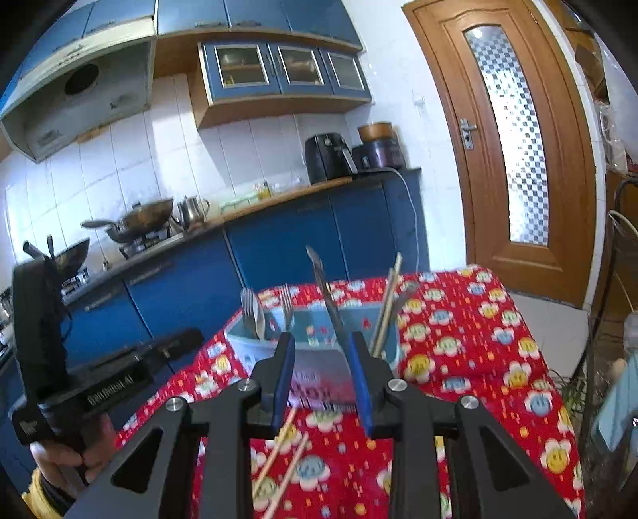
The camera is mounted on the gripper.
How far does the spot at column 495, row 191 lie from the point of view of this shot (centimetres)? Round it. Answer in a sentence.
From the lens, the spot at column 495, row 191 is about 105 centimetres away.

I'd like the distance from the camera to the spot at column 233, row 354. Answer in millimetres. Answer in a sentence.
The distance from the camera to the spot at column 233, row 354 is 403 millimetres.

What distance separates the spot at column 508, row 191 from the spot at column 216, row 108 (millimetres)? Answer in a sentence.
Measured point to point, the spot at column 508, row 191 and the spot at column 216, row 108 are 1547 millimetres apart.

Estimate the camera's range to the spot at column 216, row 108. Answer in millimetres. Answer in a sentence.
The z-distance from the camera to the spot at column 216, row 108 is 857 millimetres.

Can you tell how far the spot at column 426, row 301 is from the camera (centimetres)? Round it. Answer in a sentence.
The estimated depth of the spot at column 426, row 301 from the camera is 41 centimetres.

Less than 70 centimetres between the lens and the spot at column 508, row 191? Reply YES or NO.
NO.

